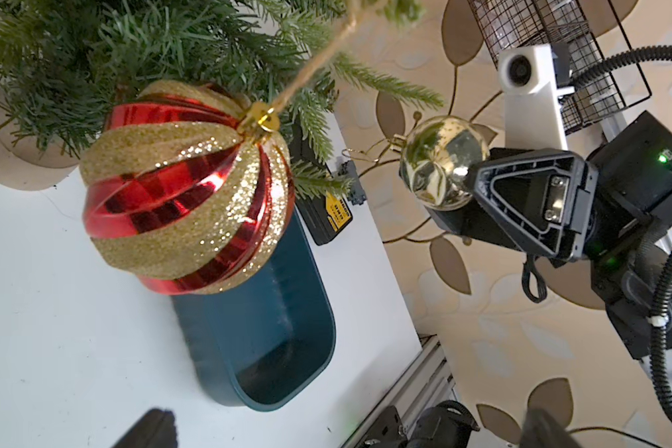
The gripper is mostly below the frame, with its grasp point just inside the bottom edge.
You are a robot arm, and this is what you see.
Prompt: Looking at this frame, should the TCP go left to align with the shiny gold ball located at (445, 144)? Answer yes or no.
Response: No

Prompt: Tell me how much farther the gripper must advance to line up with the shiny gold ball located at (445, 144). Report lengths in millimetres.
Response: 200 mm

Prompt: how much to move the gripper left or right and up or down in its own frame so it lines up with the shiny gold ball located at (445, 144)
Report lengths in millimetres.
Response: 62 mm to the right, 20 mm down

